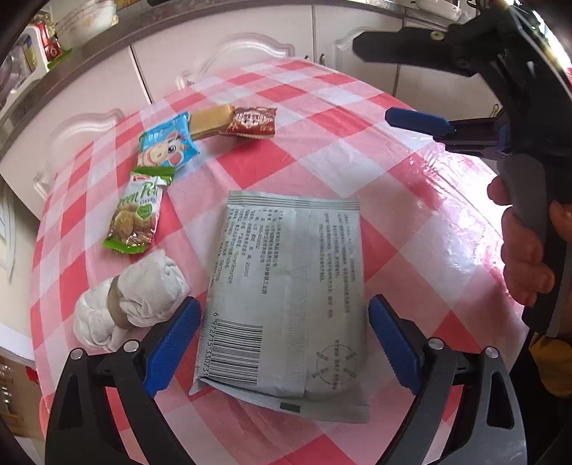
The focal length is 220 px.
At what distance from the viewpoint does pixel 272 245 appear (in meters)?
0.14

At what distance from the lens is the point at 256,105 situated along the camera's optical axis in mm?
257

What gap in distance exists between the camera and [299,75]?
318mm

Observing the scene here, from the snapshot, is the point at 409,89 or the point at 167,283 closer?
the point at 167,283

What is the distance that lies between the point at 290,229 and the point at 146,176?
13.2cm

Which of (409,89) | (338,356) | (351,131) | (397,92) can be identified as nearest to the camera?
(338,356)

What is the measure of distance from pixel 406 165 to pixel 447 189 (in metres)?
0.05

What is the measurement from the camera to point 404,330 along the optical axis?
7.5cm

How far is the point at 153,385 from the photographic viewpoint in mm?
53

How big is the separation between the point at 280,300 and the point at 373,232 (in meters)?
0.08

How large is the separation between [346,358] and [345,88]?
13.52 inches

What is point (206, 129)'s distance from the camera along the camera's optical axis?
220 mm

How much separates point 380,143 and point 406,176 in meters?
0.05

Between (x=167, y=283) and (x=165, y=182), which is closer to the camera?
(x=167, y=283)

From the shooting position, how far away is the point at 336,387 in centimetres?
8.6

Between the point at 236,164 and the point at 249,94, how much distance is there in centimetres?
16.5

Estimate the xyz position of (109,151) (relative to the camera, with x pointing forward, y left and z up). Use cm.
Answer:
(25.2, 27.6, 12.9)

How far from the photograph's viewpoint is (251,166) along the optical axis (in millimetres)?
191

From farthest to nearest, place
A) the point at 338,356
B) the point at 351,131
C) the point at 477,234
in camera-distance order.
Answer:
the point at 351,131, the point at 477,234, the point at 338,356

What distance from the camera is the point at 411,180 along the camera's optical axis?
173 millimetres

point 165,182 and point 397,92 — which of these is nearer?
point 165,182

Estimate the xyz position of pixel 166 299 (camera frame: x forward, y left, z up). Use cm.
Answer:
(10.3, 6.4, -3.5)

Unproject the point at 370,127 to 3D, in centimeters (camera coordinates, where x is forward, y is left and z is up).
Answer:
(21.8, -9.4, 11.8)
